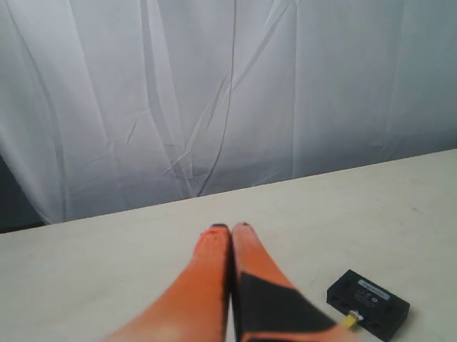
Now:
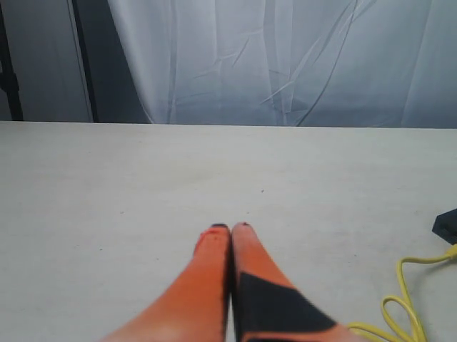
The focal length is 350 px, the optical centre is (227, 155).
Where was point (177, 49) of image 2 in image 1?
[61, 140]
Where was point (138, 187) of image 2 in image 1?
[35, 322]
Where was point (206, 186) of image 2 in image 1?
[112, 300]
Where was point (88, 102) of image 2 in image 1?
out of view
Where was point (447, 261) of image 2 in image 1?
hidden
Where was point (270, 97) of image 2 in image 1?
[170, 168]
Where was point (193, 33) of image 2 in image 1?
[76, 122]
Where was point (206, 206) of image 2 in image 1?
[113, 329]
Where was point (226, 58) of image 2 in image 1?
[117, 139]
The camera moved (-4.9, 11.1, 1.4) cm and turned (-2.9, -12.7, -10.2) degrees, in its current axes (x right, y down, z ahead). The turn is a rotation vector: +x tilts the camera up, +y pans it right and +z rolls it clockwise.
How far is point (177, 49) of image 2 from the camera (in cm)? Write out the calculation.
Same point in image 1: (61, 140)
Lens distortion: small
Corrected for the turn = (61, 140) rotated by (2.9, 12.7, 10.2) degrees = (154, 103)
Disparity in y = 103 - 49 = 54 px
Pixels from centre = 103 - 155 = -52 px
Depth = (focal length · move down - pixels from centre · move ahead) / disparity = (350 · 11.1 - (-52) · 1.4) / 54 = (3885 - (-72.8)) / 54 = 3957.8 / 54 = 73.3 cm
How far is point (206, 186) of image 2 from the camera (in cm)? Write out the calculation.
Same point in image 1: (112, 300)
Lens distortion: small
Corrected for the turn = (112, 300) rotated by (2.9, 12.7, 10.2) degrees = (174, 258)
Disparity in y = 258 - 186 = 72 px
Pixels from centre = 258 - 155 = 103 px
Depth = (focal length · move down - pixels from centre · move ahead) / disparity = (350 · 11.1 - 103 · 1.4) / 72 = (3885 - 144.2) / 72 = 3740.8 / 72 = 52.0 cm
